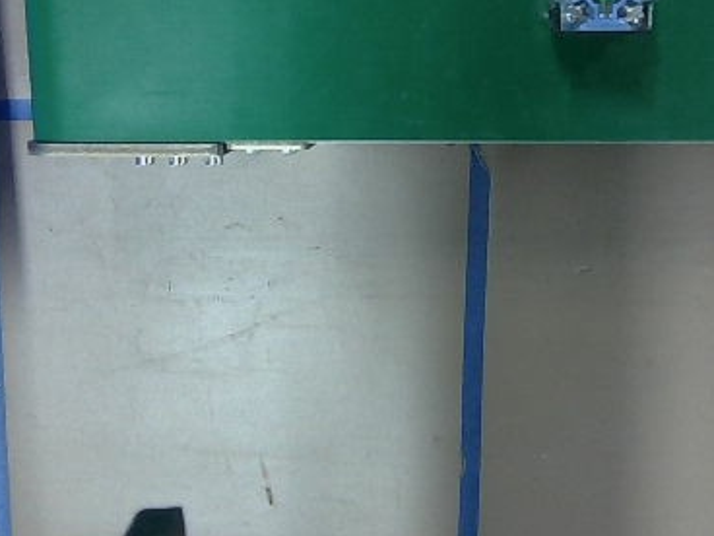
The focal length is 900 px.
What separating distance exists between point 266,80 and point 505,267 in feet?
0.509

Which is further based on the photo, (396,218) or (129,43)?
(396,218)

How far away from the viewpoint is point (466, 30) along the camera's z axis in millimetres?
344

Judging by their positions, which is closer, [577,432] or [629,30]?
[629,30]

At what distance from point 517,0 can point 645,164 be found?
123 mm

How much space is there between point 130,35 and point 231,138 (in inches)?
2.20

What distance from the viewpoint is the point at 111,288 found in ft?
1.477

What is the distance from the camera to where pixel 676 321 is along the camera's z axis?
438 millimetres

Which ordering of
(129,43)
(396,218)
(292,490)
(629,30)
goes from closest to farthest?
1. (629,30)
2. (129,43)
3. (396,218)
4. (292,490)

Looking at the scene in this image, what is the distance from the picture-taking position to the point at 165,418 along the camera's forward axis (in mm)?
464

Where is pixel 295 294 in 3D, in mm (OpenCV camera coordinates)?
(-30, 13, 446)

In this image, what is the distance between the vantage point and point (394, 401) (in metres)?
0.455

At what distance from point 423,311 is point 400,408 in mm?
51

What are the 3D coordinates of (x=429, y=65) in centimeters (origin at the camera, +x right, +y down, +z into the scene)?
(2.9, -8.0, 34.8)

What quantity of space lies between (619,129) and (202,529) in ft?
0.956

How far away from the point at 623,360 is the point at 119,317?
0.250m

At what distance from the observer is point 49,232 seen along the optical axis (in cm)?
44.5

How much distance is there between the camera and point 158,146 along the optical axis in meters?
0.361

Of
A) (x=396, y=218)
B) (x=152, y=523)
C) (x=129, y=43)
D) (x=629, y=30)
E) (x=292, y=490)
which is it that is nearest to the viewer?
(x=152, y=523)

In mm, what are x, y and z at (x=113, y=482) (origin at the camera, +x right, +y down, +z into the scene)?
(-123, 108, 473)

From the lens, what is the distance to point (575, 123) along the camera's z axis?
348mm

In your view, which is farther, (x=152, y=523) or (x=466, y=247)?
(x=466, y=247)

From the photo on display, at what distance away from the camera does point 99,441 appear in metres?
0.469
